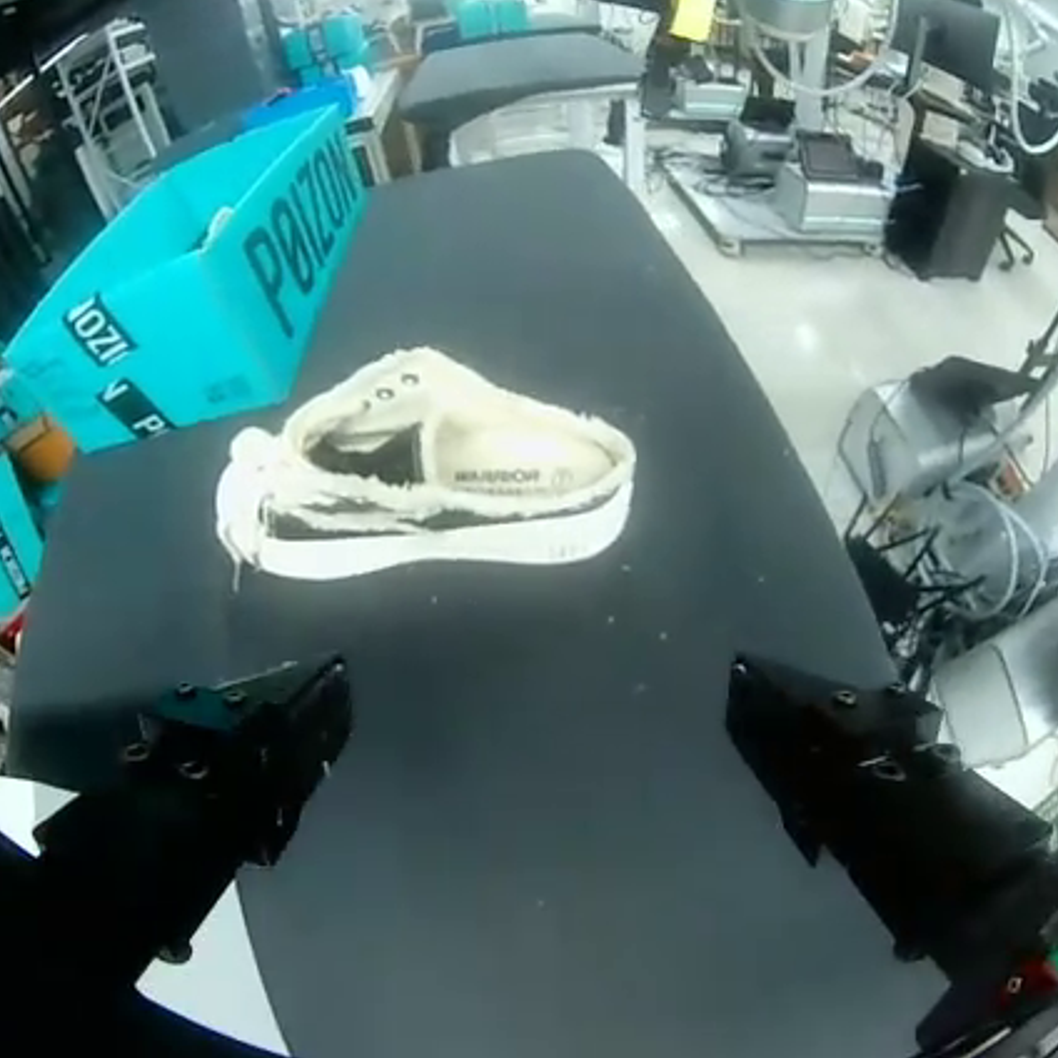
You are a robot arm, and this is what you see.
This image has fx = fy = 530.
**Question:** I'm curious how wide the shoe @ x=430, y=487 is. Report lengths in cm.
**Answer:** 11.7cm

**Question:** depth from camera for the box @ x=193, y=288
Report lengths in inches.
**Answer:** 11.7in

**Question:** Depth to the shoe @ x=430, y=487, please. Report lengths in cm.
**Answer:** 23.4cm

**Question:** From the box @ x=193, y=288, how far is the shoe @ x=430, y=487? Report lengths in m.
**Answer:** 0.239m

